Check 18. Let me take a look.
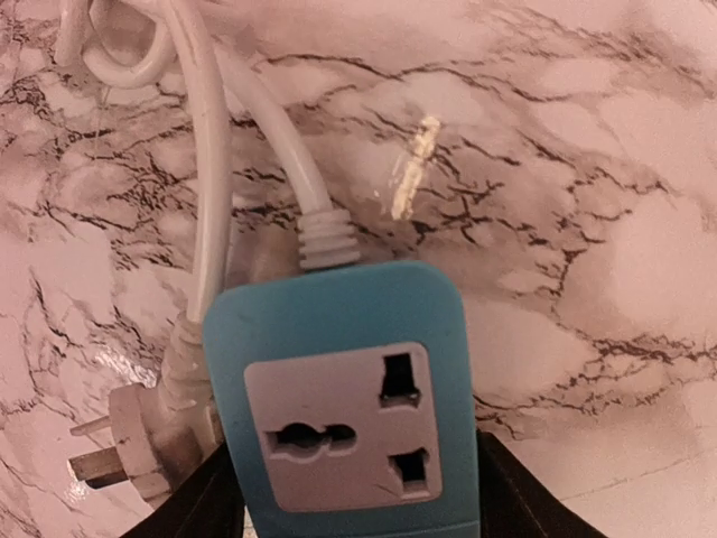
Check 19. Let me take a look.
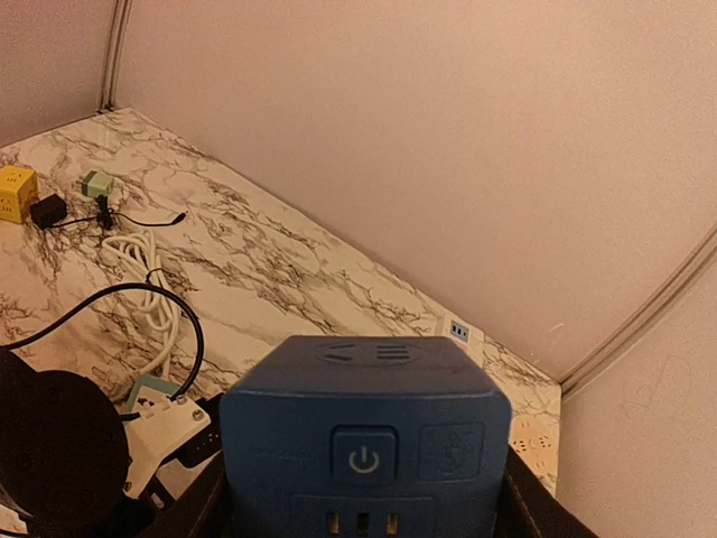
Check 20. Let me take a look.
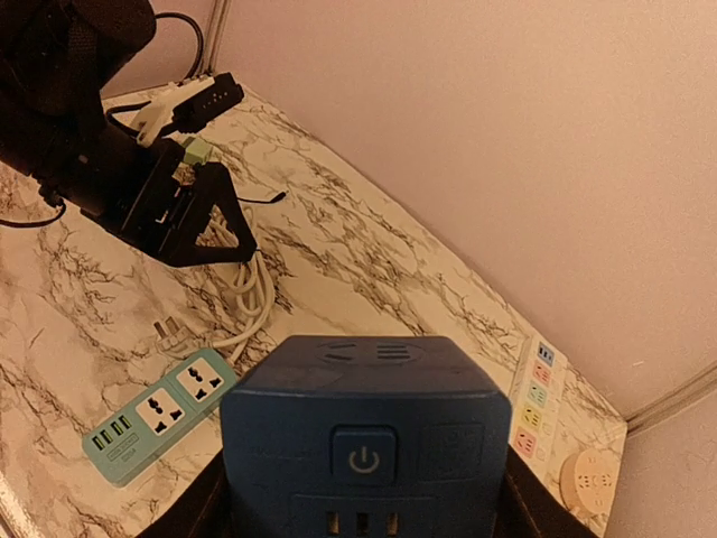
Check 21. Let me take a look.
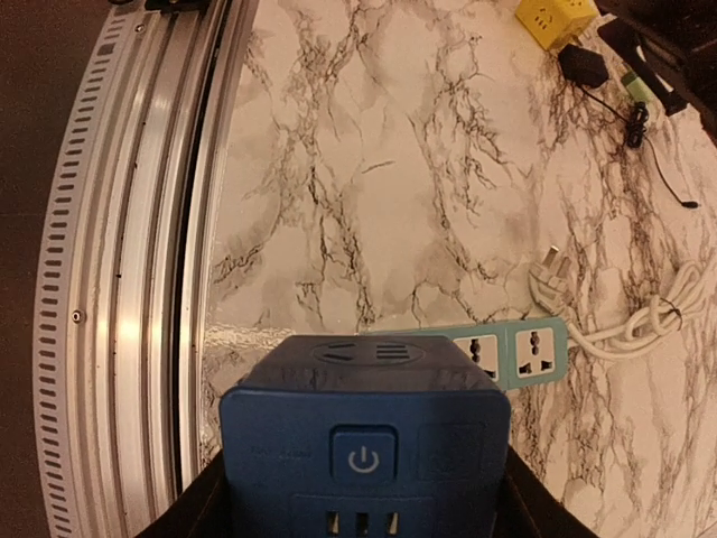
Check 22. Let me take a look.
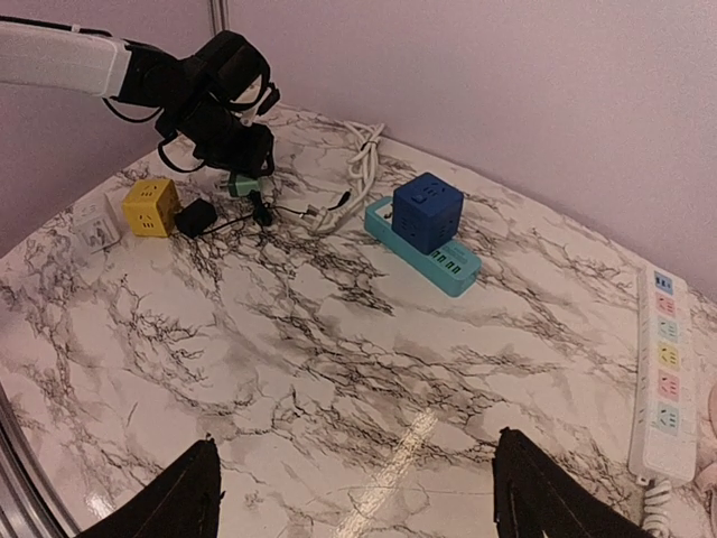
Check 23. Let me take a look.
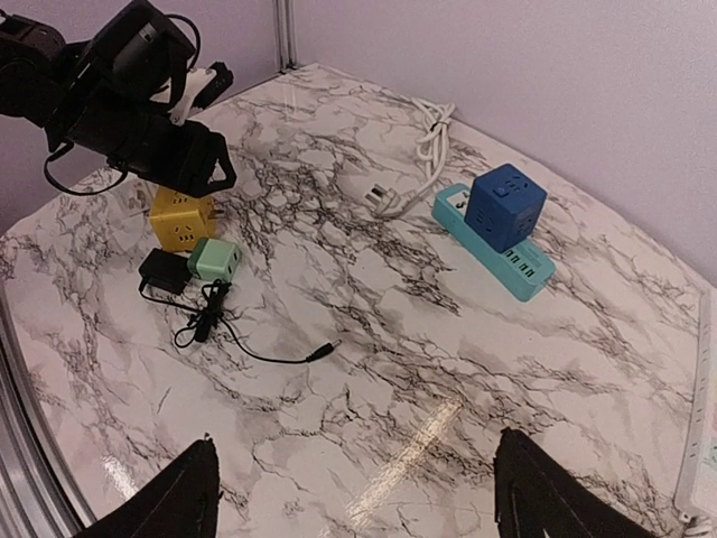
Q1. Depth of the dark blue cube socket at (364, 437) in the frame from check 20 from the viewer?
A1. Maybe 6.8 centimeters.

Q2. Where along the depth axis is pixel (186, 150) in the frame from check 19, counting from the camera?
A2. Pixel (186, 150) in the frame from check 19 sits about 70.8 centimeters away.

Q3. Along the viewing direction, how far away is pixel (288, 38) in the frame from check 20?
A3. About 66.5 centimeters from the camera.

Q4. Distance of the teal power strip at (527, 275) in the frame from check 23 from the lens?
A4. I'd say 36.9 centimeters.

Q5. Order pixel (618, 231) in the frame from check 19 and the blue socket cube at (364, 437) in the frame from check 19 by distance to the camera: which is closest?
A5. The blue socket cube at (364, 437) in the frame from check 19 is the nearer one.

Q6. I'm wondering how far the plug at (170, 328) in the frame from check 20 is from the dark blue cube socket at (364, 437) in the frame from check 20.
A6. Around 36.6 centimeters.

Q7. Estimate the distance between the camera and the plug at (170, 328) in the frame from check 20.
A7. Roughly 37.8 centimeters.

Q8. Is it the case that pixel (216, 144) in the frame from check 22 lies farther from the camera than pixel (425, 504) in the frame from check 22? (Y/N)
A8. Y

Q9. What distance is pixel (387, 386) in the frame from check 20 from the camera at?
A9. I'd estimate 7.3 centimeters.

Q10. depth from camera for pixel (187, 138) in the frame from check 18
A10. I'd estimate 9.9 centimeters.

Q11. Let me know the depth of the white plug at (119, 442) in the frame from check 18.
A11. 7.3 centimeters, roughly.

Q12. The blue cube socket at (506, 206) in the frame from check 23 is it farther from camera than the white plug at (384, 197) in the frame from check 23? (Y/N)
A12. N

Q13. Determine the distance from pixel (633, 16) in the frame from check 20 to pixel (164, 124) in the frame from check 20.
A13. Close to 56.4 centimeters.

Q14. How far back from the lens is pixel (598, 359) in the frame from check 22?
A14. Estimated at 37.2 centimeters.

